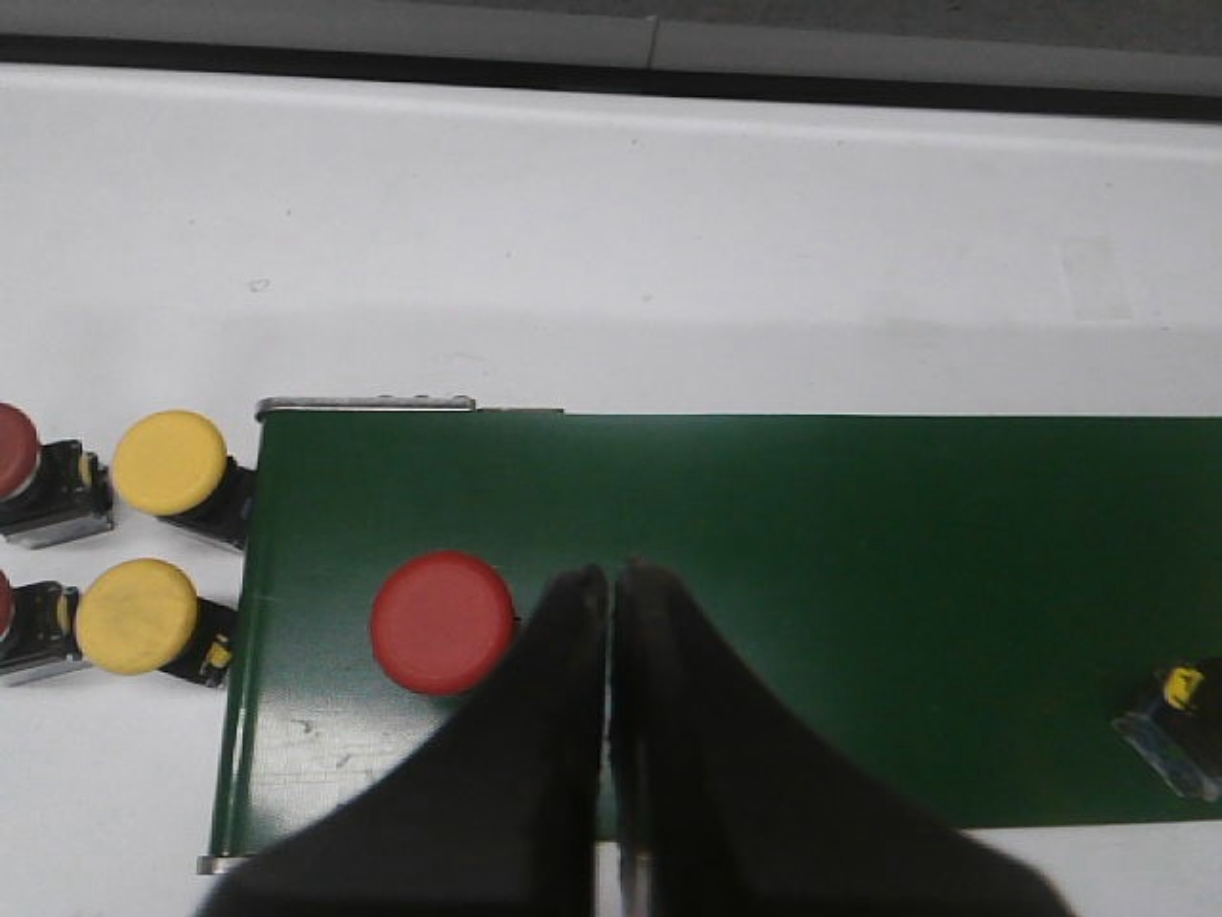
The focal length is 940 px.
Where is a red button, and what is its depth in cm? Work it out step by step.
Location: (443, 610)
Endpoints: (409, 688), (474, 556)
Size in pixels = √((474 − 409)² + (688 − 556)²) = 147 px
True size ≈ 4.0 cm
Depth = focal length × true size ÷ size in pixels = 940 × 4.0 ÷ 147 = 25.6 cm
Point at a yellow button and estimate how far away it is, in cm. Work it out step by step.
Location: (138, 616)
Endpoints: (137, 560), (137, 673)
Size in pixels = 673 − 560 = 113 px
True size ≈ 3.6 cm
Depth = focal length × true size ÷ size in pixels = 940 × 3.6 ÷ 113 = 29.9 cm
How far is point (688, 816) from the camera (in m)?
0.063
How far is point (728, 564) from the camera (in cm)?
34.0
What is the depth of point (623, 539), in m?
0.340
